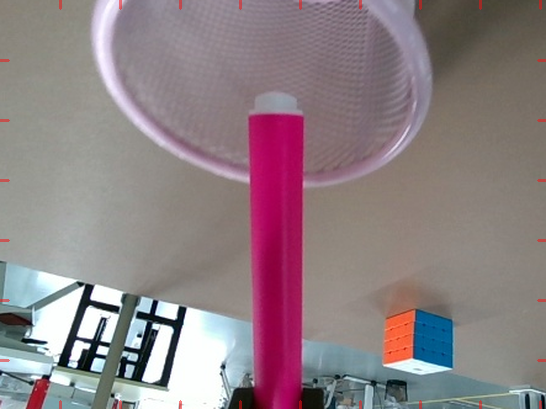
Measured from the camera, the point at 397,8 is 100 mm away.
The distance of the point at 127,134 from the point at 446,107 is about 200 mm.
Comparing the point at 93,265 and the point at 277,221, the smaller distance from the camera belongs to the point at 277,221.
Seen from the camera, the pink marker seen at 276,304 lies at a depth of 130 mm.
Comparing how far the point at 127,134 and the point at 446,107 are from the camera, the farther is the point at 127,134.
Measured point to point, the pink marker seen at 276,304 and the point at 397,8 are 79 mm apart.
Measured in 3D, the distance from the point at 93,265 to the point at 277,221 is 487 mm.
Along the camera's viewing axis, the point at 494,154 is 281 mm out.
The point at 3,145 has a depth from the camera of 358 mm.
